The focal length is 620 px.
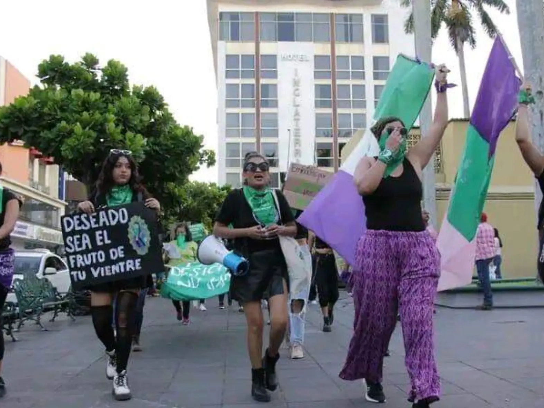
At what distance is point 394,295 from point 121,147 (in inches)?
354

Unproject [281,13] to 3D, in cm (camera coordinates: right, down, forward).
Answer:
(91, -1865, 6094)

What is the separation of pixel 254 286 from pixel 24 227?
1443 inches

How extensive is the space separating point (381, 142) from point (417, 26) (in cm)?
1280

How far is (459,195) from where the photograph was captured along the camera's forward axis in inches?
200

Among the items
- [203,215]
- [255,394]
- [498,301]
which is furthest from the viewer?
[203,215]

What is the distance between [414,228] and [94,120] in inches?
380

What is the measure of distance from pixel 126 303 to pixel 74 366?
2190 mm

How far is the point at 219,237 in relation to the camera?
5.05m

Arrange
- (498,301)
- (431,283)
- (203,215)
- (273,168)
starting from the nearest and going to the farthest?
(431,283), (498,301), (203,215), (273,168)

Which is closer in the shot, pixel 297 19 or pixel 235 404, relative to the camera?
pixel 235 404

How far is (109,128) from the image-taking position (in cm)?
1231

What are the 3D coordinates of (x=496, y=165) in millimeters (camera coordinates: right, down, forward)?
(7402, -1279, 20552)

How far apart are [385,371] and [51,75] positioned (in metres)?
10.9

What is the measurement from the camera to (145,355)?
7.50 m

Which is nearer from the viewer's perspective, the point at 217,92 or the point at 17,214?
the point at 17,214

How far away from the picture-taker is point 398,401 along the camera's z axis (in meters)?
4.62

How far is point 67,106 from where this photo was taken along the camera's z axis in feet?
42.4

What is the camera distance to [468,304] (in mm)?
12330

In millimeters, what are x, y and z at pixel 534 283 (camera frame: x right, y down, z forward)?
(5809, 1767, 13797)

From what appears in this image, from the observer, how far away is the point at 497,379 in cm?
533

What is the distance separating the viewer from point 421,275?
3.99 m

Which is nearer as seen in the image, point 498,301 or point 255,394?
point 255,394
